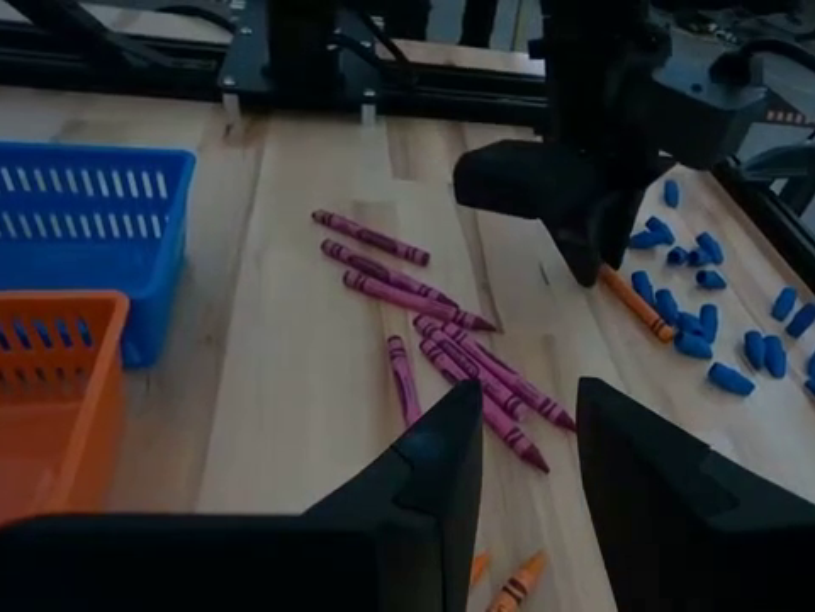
Give me the in-plane correction for aiming the gripper at the orange basket located at (24, 405). [cm]
=> 20.0 centimetres to the left, 6.3 centimetres down
Does the end effector need a leftward or rightward shift to align with the magenta crayon located at (330, 220)?
=> Left
how far is the orange basket located at (24, 405) in front of gripper along the direction its pointing
[cm]
=> 10.4 centimetres
